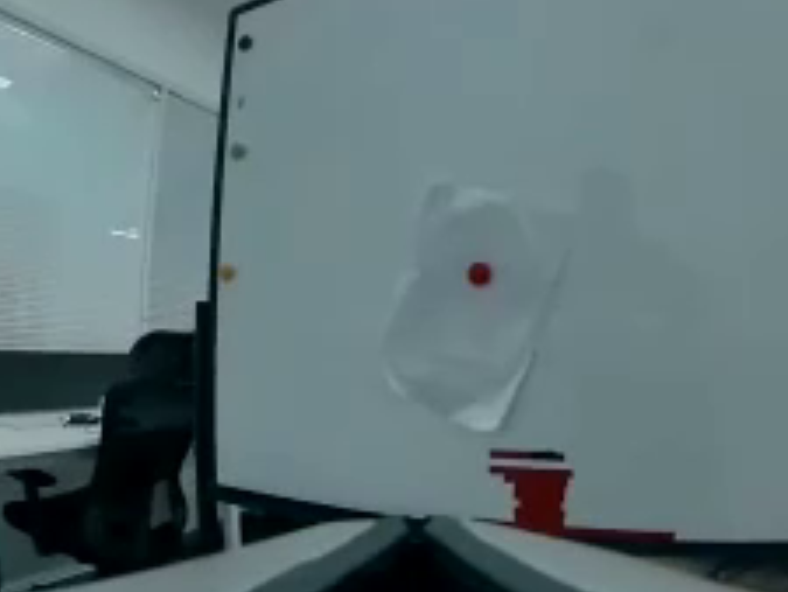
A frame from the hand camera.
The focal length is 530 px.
**Please, the length of the paper?
A) 45.2 centimetres
B) 30.3 centimetres**
B

**Any idea how wide the paper is?
A) 11.7 centimetres
B) 33.4 centimetres
C) 19.8 centimetres**
C

**Camera distance of the paper?
A) 145.1 centimetres
B) 67.5 centimetres
C) 99.0 centimetres
D) 212.7 centimetres**
B

